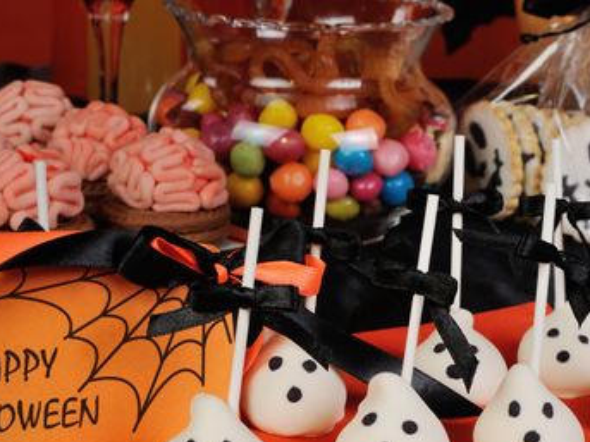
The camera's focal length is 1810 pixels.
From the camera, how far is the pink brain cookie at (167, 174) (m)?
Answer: 0.853
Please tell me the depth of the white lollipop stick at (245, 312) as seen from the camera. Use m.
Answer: 0.635
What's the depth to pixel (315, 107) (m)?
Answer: 0.891
